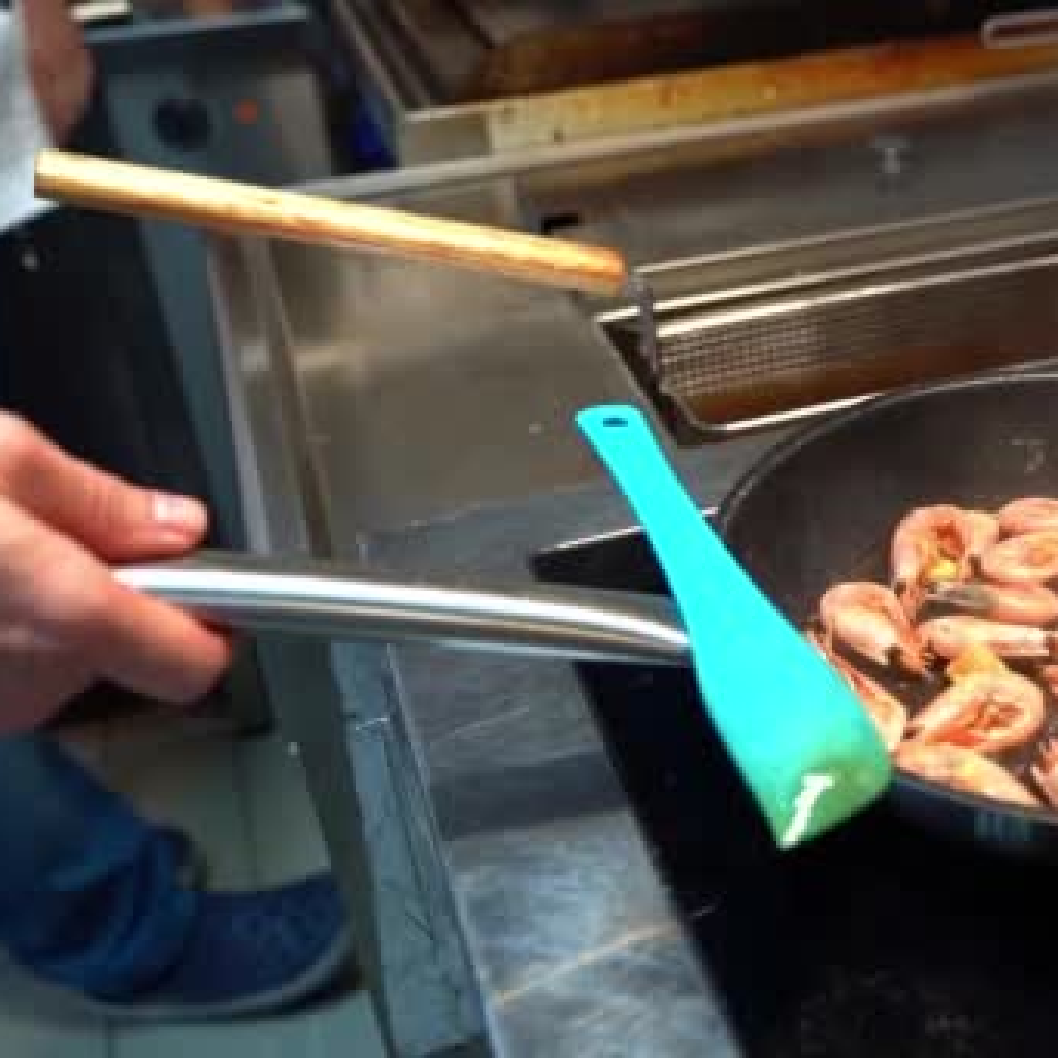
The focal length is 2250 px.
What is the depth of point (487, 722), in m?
0.759
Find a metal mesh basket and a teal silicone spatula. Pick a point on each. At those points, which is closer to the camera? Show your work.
Metal mesh basket: at (954, 326), depth ≈ 116.7 cm
Teal silicone spatula: at (747, 654), depth ≈ 68.3 cm
Compare the depths: 68.3 < 116.7
Answer: teal silicone spatula
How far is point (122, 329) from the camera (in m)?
1.484
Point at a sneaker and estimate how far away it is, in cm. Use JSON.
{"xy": [249, 957], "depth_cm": 141.9}
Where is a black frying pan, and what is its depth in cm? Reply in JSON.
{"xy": [1000, 462], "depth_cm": 90.4}
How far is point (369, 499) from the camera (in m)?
0.971
